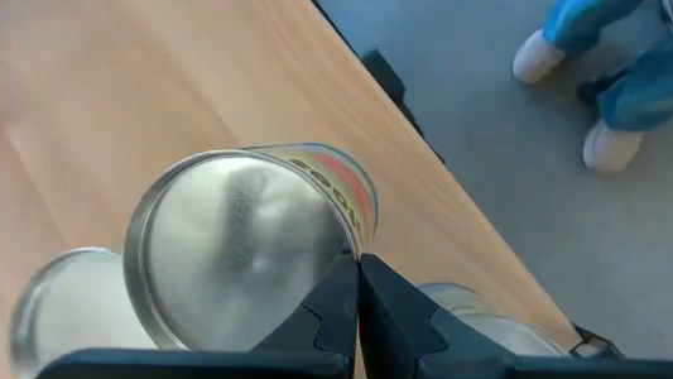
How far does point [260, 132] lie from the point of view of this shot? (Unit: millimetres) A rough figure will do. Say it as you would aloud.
Two hundred forty-nine millimetres
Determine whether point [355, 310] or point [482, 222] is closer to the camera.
Point [355, 310]
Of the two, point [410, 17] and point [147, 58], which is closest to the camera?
Point [147, 58]
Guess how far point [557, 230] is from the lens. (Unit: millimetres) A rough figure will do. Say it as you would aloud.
One thousand one hundred thirty-nine millimetres
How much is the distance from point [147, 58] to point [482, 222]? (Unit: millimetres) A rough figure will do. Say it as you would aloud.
Two hundred thirty-three millimetres
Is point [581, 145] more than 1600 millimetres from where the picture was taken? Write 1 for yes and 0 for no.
0
